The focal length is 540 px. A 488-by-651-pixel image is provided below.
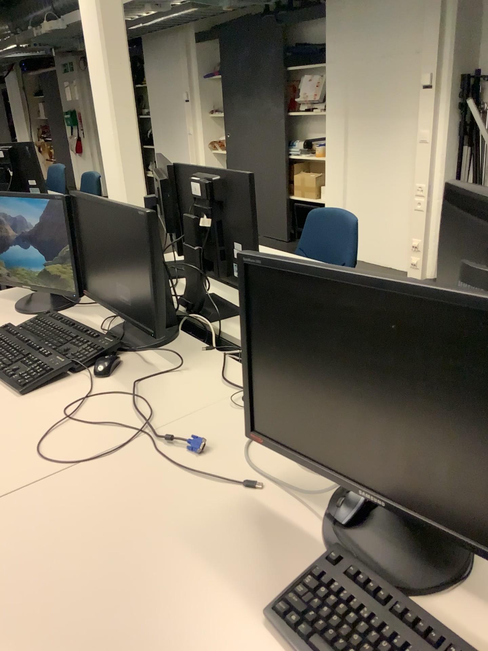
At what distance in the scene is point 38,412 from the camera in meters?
1.37

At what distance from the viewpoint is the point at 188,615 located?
0.81 metres

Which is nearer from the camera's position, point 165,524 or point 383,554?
point 383,554

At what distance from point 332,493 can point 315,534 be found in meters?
0.10

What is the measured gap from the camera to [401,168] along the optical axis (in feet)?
14.1

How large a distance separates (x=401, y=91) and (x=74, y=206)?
316 cm

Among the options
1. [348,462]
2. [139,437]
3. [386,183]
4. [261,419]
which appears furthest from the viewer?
[386,183]

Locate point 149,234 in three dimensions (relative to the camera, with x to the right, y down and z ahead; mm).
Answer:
(-254, -230, 1470)

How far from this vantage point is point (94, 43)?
338cm

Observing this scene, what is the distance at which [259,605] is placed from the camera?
0.81m

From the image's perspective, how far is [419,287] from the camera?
2.29ft

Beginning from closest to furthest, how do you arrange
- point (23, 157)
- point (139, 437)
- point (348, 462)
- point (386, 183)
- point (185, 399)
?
point (348, 462)
point (139, 437)
point (185, 399)
point (23, 157)
point (386, 183)

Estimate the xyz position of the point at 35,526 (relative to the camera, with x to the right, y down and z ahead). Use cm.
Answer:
(-38, 39, 100)

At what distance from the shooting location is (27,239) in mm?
2020

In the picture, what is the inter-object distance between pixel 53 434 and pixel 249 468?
49 cm

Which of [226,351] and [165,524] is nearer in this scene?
[165,524]

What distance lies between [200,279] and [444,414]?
153 cm

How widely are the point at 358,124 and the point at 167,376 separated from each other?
12.1ft

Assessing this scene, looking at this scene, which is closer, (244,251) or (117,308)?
(244,251)

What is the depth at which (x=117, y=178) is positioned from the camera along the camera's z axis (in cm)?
340

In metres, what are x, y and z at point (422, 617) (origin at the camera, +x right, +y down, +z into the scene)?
(0.25, 0.42, 0.75)

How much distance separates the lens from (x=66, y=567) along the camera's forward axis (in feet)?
2.97

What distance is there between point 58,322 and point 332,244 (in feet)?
4.31
